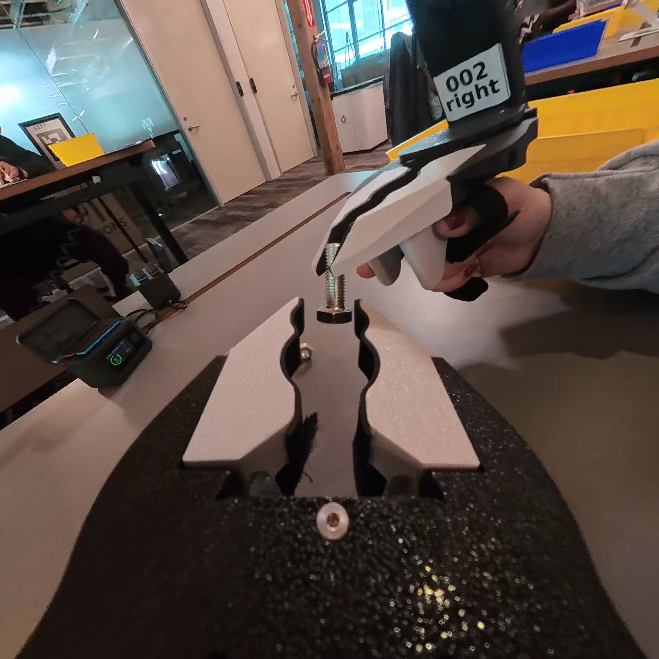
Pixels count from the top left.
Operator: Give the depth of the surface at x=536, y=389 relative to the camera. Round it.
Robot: 20 centimeters
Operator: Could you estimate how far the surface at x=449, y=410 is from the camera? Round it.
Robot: 8 centimeters
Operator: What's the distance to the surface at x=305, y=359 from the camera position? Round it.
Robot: 28 centimeters
